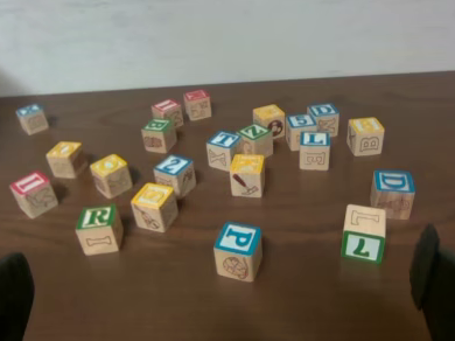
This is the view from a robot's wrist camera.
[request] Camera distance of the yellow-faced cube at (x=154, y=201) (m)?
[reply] approximately 0.332 meters
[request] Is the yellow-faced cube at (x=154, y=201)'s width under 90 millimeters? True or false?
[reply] true
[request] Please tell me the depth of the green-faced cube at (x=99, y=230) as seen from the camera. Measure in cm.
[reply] approximately 31.5 centimeters
